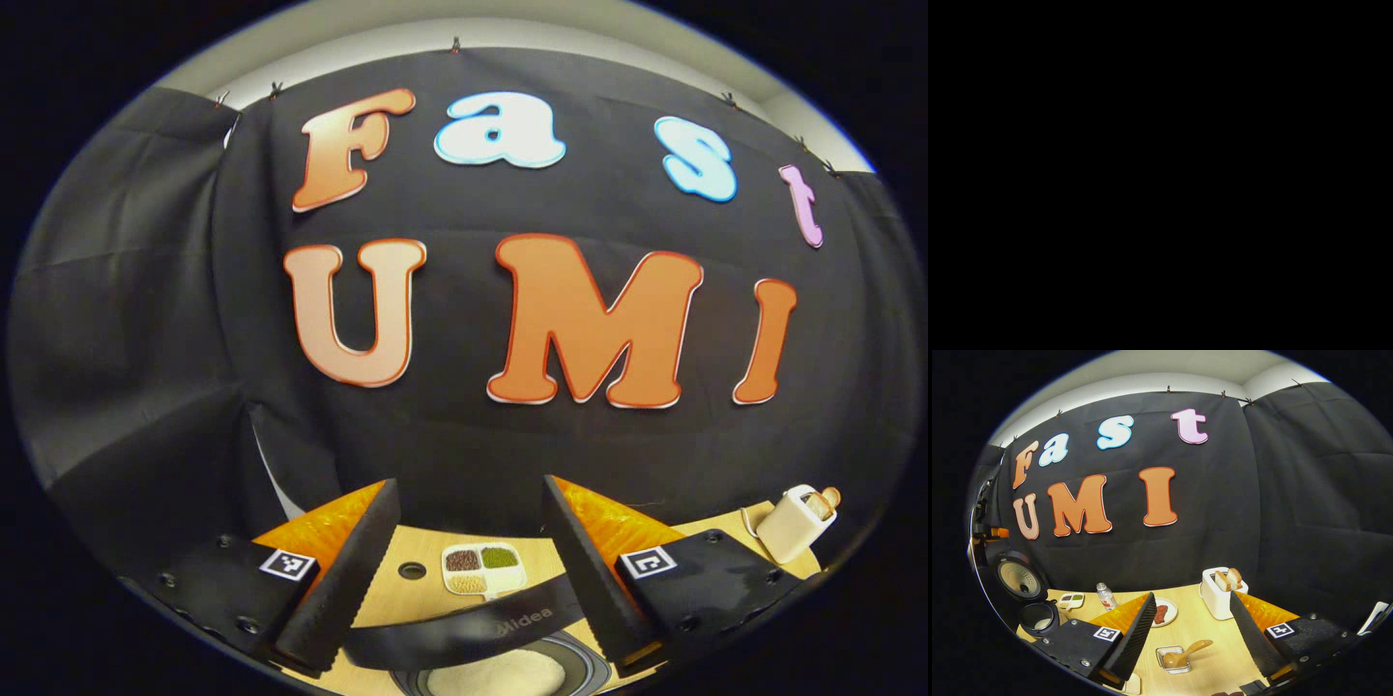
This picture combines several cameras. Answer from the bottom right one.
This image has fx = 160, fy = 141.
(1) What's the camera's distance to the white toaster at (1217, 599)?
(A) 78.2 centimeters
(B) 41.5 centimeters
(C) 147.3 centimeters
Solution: (B)
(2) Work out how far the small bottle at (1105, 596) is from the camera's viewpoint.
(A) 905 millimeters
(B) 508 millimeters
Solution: (B)
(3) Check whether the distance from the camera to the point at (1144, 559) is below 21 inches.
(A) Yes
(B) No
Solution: (B)
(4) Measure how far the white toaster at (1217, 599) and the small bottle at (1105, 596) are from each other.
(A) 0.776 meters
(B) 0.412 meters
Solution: (B)
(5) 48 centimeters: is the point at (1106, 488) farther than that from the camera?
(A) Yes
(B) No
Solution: (A)
